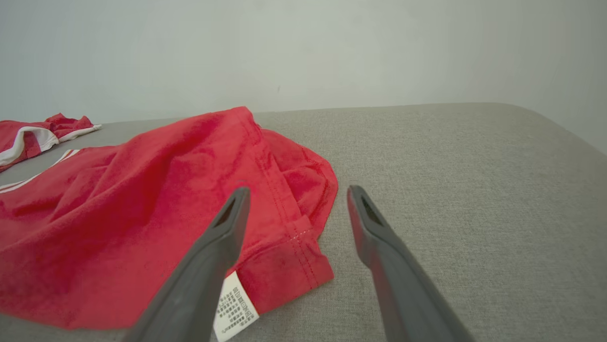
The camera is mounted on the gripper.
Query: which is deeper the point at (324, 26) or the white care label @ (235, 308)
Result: the point at (324, 26)
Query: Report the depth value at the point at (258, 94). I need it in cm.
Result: 63.6 cm
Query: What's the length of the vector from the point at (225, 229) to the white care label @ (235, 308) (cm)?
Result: 8.9 cm
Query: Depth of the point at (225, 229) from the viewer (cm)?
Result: 9.0 cm
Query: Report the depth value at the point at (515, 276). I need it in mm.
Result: 155 mm
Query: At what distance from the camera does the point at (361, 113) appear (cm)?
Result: 40.7 cm
